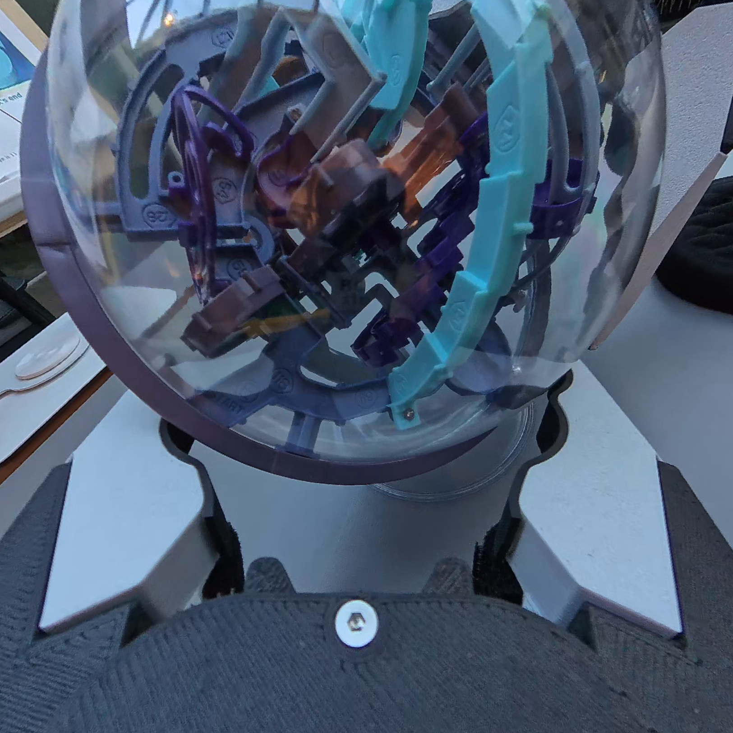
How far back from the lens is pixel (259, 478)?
20.5 centimetres
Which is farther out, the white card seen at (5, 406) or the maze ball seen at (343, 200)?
The white card
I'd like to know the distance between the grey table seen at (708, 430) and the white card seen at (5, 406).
50.3 centimetres
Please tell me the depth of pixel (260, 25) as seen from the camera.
6.5 centimetres
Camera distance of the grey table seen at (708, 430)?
15.7 centimetres
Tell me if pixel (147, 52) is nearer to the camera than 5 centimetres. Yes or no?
No
